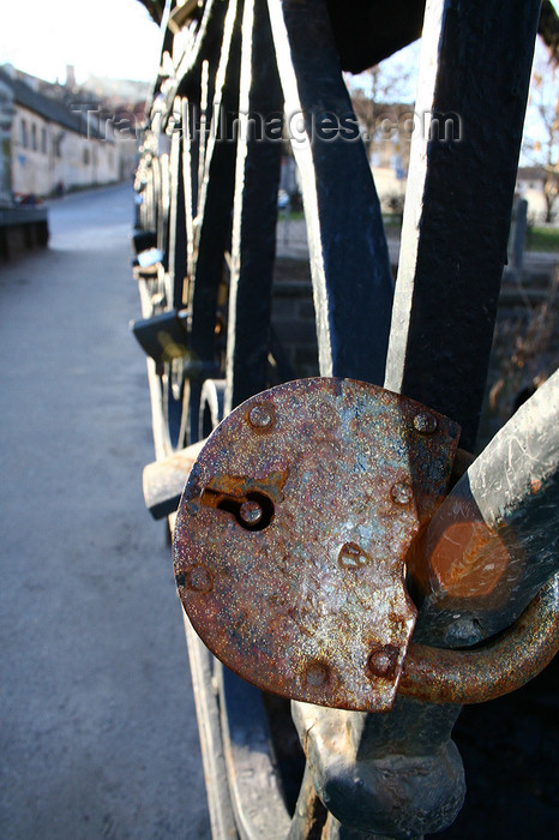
### does the large rusty padlock sit further than 40 cm away from the lens
Reply YES or NO.
NO

### is the padlock keyhole closer than 40 cm to the camera
Reply YES or NO.
YES

### Could you estimate how far pixel (341, 658) is from the camera? (Unit: cm) Use a full sentence.
By my estimate, pixel (341, 658) is 26.1 cm from the camera.

